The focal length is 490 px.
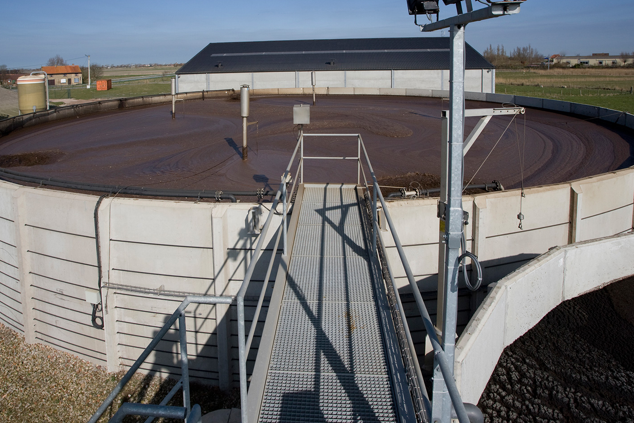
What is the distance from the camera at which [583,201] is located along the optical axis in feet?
34.5

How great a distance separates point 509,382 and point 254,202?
5.30 m

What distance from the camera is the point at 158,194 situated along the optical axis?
9.88 m

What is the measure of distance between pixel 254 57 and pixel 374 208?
3043cm

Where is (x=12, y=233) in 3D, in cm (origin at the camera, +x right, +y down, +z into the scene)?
(-669, 49, 1080)

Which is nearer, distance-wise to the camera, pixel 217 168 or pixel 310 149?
pixel 217 168

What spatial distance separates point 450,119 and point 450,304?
1.44 m

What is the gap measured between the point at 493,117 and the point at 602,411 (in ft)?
54.4

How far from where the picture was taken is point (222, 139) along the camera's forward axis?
53.5ft

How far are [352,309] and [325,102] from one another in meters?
22.1

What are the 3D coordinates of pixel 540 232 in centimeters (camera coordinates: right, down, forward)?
(472, 44, 1036)

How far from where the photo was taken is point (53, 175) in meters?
12.4

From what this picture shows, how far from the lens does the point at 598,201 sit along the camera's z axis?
10.9 meters

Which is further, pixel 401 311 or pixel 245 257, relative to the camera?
pixel 245 257

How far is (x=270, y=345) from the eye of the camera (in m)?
4.51

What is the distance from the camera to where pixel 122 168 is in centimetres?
1303

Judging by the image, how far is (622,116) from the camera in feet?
62.3

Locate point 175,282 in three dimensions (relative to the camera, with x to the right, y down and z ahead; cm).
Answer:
(-276, 138, 958)

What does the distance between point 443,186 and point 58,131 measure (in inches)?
698

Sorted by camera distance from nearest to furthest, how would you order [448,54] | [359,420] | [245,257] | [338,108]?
[359,420], [245,257], [338,108], [448,54]

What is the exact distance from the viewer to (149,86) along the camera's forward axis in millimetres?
50263

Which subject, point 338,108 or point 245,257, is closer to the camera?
point 245,257

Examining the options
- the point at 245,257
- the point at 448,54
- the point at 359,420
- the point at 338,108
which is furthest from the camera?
the point at 448,54
